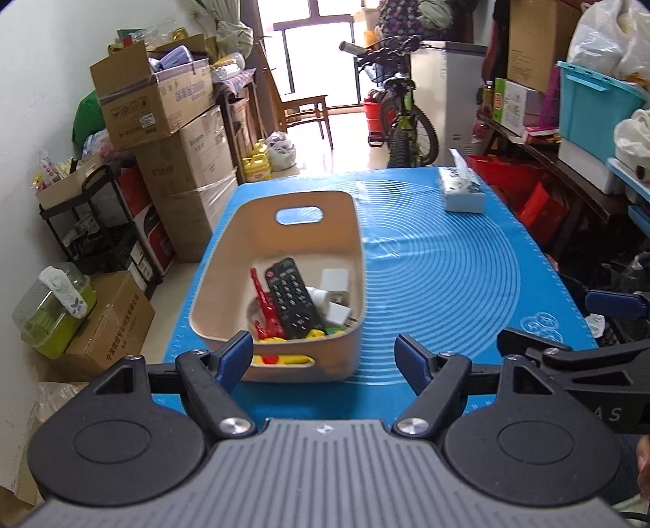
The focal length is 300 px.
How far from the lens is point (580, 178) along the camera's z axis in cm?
68.7

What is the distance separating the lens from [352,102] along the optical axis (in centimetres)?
305.8

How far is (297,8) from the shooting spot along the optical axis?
225.5 cm

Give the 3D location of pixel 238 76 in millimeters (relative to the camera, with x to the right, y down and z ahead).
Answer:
(-482, -1031, 1373)

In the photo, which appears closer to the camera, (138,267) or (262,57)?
(138,267)

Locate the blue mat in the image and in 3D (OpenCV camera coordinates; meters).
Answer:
(438, 275), at (0.185, 0.017, 0.481)

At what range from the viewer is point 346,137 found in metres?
2.426

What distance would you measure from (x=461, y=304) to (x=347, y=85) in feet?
10.560

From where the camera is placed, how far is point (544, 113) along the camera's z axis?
79.4cm

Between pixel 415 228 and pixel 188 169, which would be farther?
pixel 188 169

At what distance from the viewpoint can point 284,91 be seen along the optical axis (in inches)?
112.13

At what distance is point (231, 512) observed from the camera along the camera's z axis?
0.115 feet

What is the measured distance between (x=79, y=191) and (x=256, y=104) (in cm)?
149.0

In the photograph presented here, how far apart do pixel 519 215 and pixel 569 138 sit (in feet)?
1.378

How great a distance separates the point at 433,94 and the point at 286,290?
1.705 meters

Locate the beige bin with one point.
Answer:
(280, 211)

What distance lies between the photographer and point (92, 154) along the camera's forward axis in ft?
3.055

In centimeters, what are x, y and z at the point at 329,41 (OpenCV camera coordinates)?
(2.7, -235.9, 256.3)

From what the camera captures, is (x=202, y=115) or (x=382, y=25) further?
(x=382, y=25)
